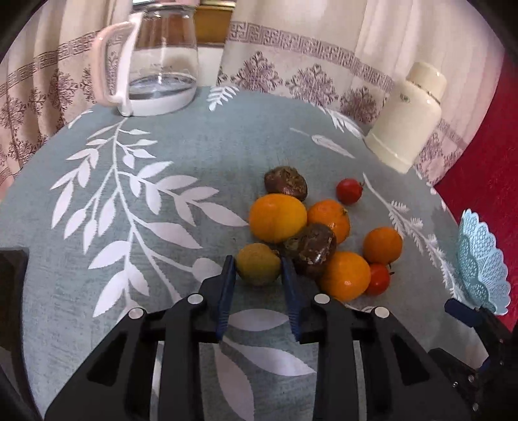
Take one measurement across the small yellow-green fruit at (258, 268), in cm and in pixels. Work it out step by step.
Physical size ≈ 2.7 cm
Edges: (256, 243), (260, 286)
Size in pixels = √((260 − 256)² + (286 − 243)²) = 43 px
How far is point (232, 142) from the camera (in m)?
0.232
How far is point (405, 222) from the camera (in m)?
0.216
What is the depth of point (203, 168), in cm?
19.1
